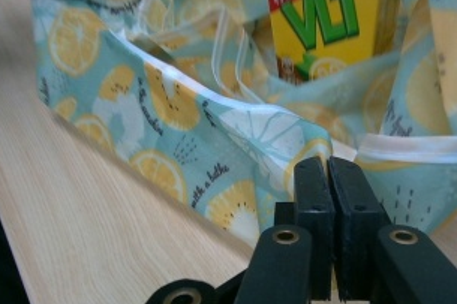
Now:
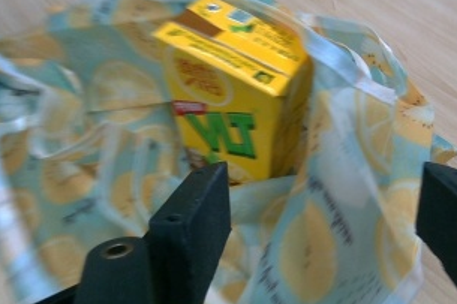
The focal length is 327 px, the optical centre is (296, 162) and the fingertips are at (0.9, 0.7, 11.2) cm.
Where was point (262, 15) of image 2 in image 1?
out of view
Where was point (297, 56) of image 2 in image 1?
out of view
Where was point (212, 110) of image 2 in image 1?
out of view
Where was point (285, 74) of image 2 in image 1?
out of view
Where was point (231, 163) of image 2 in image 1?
[327, 59]
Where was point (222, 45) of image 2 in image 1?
out of view
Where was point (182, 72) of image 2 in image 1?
out of view
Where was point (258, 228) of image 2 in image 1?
[362, 115]
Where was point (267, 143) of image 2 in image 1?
[375, 2]
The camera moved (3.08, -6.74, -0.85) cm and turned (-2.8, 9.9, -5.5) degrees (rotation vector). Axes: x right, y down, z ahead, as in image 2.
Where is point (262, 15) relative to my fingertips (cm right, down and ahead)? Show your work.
Same point in image 1: out of view, so can't triangulate
Estimated depth ≈ 15.0 cm
Right of the camera = (x - centre x) * depth / focal length = (262 - 296) * 15.0 / 327 = -1.6 cm
Down from the camera = (y - centre y) * depth / focal length = (15 - 162) * 15.0 / 327 = -6.7 cm
From the fingertips = (right, down, depth) - fingertips = (-1.6, -6.7, 15.0) - (0.9, 0.7, 11.2) = (-2.5, -7.4, 3.8) cm
If I closed now, would that point be between the fingertips? no
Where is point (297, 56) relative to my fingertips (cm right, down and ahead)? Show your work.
Same point in image 1: out of view, so can't triangulate
Estimated depth ≈ 14.1 cm
Right of the camera = (x - centre x) * depth / focal length = (297 - 296) * 14.1 / 327 = 0.0 cm
Down from the camera = (y - centre y) * depth / focal length = (56 - 162) * 14.1 / 327 = -4.6 cm
From the fingertips = (right, down, depth) - fingertips = (0.0, -4.6, 14.1) - (0.9, 0.7, 11.2) = (-0.9, -5.3, 2.9) cm
If I closed now, would that point be between the fingertips? no
